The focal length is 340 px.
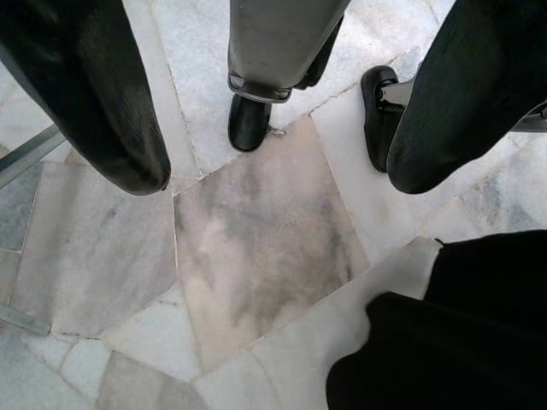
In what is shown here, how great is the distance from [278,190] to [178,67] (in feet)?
0.936

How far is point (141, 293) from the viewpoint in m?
0.622

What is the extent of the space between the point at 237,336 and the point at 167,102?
453 millimetres

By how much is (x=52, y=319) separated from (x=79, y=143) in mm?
687

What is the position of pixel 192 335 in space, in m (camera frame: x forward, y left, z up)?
(0.630, 0.150, -0.230)

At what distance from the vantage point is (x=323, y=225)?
0.639 m

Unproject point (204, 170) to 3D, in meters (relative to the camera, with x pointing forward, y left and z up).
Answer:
(0.619, 0.125, 0.078)

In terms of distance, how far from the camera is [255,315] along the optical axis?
63.8 cm

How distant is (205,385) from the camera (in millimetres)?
633

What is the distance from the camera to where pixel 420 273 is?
64.7cm

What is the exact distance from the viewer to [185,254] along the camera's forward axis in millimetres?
625

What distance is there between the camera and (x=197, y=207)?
24.51 inches

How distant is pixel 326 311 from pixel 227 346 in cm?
19.8

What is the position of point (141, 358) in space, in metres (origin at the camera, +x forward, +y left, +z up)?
(0.624, 0.245, -0.271)

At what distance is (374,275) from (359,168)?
20.7 cm

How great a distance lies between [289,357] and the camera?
644 mm

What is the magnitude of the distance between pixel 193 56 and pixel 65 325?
1.785 ft

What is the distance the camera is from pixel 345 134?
631 millimetres
